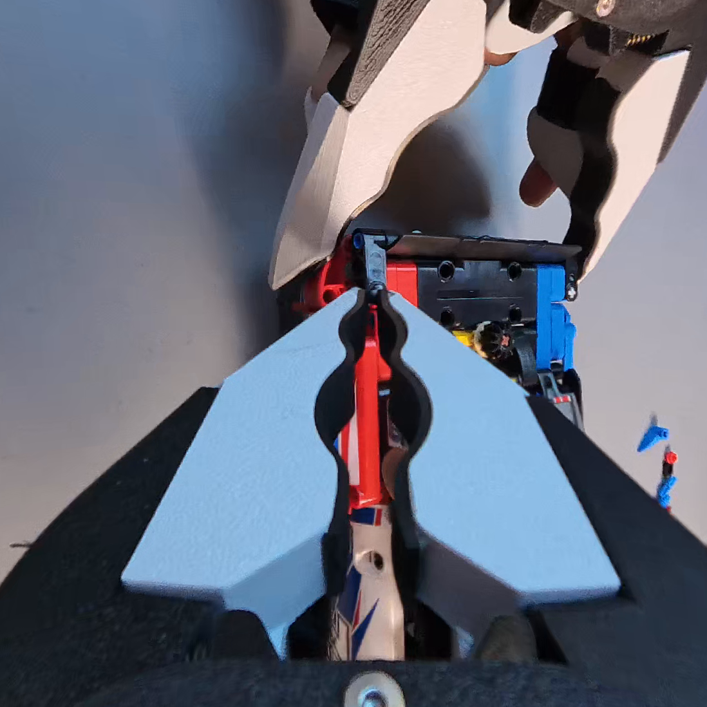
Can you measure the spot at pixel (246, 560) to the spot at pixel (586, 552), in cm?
Estimated: 4.4 centimetres.
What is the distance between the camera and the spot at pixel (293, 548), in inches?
Roughly 2.7 inches.
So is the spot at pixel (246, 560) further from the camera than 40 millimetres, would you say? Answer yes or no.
Yes.
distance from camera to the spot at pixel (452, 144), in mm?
229 millimetres.
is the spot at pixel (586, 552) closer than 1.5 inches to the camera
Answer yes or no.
No.
